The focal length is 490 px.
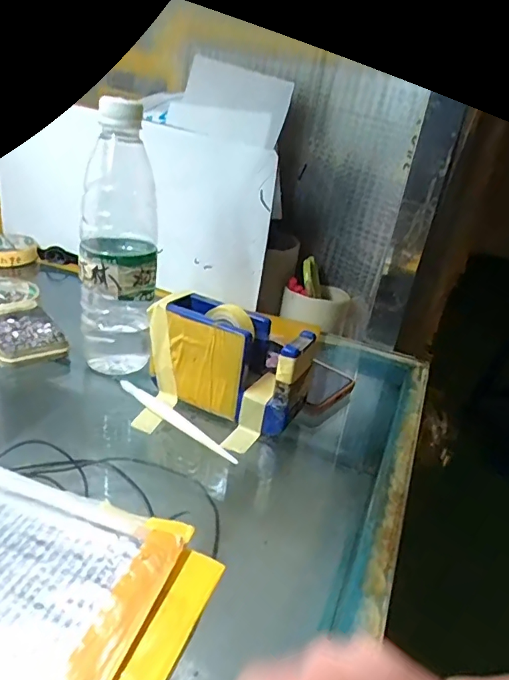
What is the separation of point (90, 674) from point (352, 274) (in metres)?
0.539

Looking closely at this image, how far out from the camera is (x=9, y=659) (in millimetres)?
214

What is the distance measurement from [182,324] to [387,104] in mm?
380

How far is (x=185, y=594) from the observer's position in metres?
0.254

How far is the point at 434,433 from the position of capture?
480 millimetres

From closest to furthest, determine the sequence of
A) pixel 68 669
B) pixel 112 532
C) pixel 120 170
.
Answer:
pixel 68 669, pixel 112 532, pixel 120 170

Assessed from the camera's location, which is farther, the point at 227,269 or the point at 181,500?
the point at 227,269

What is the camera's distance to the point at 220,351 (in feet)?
1.262

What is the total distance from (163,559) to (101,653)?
5.5 cm

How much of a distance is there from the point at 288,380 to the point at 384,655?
0.220 meters

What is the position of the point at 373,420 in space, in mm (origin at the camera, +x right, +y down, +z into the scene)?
(150, 102, 618)

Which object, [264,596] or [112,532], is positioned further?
[264,596]

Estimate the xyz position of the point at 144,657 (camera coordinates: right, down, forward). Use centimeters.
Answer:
(-5.1, 14.6, 22.4)

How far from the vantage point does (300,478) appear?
0.575m

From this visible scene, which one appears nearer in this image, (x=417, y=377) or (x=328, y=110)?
(x=417, y=377)

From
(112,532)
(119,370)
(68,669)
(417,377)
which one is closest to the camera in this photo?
(68,669)

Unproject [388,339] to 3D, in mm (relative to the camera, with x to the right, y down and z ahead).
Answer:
(161, -1, 584)

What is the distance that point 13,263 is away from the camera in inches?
26.19

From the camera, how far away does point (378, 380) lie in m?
0.583

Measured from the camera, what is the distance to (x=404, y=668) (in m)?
0.151

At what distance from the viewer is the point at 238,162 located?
21.29 inches

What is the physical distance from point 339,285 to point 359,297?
33mm

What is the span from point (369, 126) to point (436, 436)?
0.375 m
